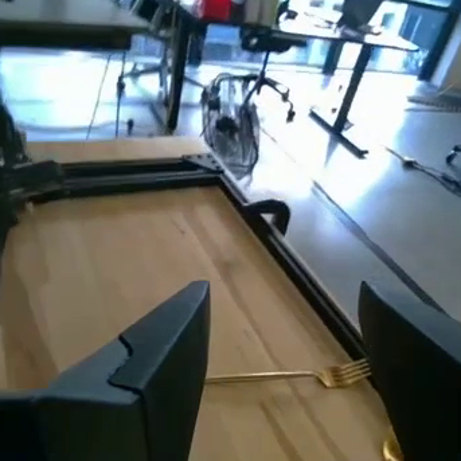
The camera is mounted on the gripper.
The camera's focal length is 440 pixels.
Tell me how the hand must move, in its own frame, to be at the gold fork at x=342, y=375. 0.096 m right, 0.288 m down, 0.316 m forward
